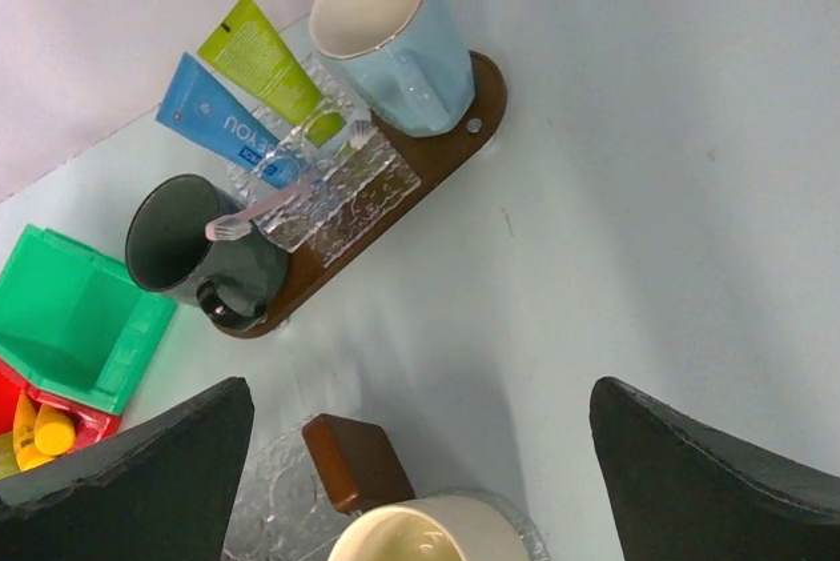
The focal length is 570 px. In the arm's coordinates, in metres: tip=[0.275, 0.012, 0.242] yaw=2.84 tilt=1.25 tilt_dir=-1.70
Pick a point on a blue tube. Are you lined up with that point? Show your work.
Blue tube: at (210, 120)
Going straight down, the gripper lands at: (595, 457)
Gap right in the image ~ -0.189 m
Gap up in the image ~ 0.201 m
Image right, in the arm's axes = (cos(yaw), sin(yaw)) = (cos(2.84), sin(2.84)) = (-0.955, 0.297)
Image up, in the arm's axes = (-sin(yaw), cos(yaw)) = (-0.297, -0.955)
Move = gap right * image right + gap up * image up = -0.189 * (-0.955, 0.297) + 0.201 * (-0.297, -0.955) = (0.121, -0.248) m
Goal = tip + move = (0.275, 0.012) + (0.121, -0.248) = (0.396, -0.236) m
Length of the move = sqrt(0.121**2 + (-0.248)**2) = 0.276 m
Lined up (within 0.02 m)? 0.276 >= 0.02, so no
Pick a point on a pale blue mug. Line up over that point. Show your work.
Pale blue mug: at (405, 60)
Going straight down, the gripper lands at: (595, 457)
Gap right in the image ~ -0.068 m
Gap up in the image ~ 0.224 m
Image right, in the arm's axes = (cos(yaw), sin(yaw)) = (cos(2.84), sin(2.84)) = (-0.955, 0.297)
Image up, in the arm's axes = (-sin(yaw), cos(yaw)) = (-0.297, -0.955)
Move = gap right * image right + gap up * image up = -0.068 * (-0.955, 0.297) + 0.224 * (-0.297, -0.955) = (-0.002, -0.234) m
Goal = tip + move = (0.275, 0.012) + (-0.002, -0.234) = (0.273, -0.222) m
Length of the move = sqrt((-0.002)**2 + (-0.234)**2) = 0.234 m
Lined up already (within 0.02 m)? 0.234 >= 0.02, so no
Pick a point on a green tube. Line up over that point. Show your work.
Green tube: at (264, 55)
Going straight down, the gripper lands at: (595, 457)
Gap right in the image ~ -0.151 m
Gap up in the image ~ 0.238 m
Image right, in the arm's axes = (cos(yaw), sin(yaw)) = (cos(2.84), sin(2.84)) = (-0.955, 0.297)
Image up, in the arm's axes = (-sin(yaw), cos(yaw)) = (-0.297, -0.955)
Move = gap right * image right + gap up * image up = -0.151 * (-0.955, 0.297) + 0.238 * (-0.297, -0.955) = (0.074, -0.272) m
Goal = tip + move = (0.275, 0.012) + (0.074, -0.272) = (0.349, -0.260) m
Length of the move = sqrt(0.074**2 + (-0.272)**2) = 0.282 m
Lined up already (within 0.02 m)? 0.282 >= 0.02, so no
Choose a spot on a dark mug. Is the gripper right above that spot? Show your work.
Dark mug: at (179, 240)
Going straight down, the gripper lands at: (595, 457)
Gap right in the image ~ -0.289 m
Gap up in the image ~ 0.170 m
Image right, in the arm's axes = (cos(yaw), sin(yaw)) = (cos(2.84), sin(2.84)) = (-0.955, 0.297)
Image up, in the arm's axes = (-sin(yaw), cos(yaw)) = (-0.297, -0.955)
Move = gap right * image right + gap up * image up = -0.289 * (-0.955, 0.297) + 0.170 * (-0.297, -0.955) = (0.226, -0.248) m
Goal = tip + move = (0.275, 0.012) + (0.226, -0.248) = (0.501, -0.236) m
Length of the move = sqrt(0.226**2 + (-0.248)**2) = 0.336 m
Lined up (within 0.02 m)? 0.336 >= 0.02, so no
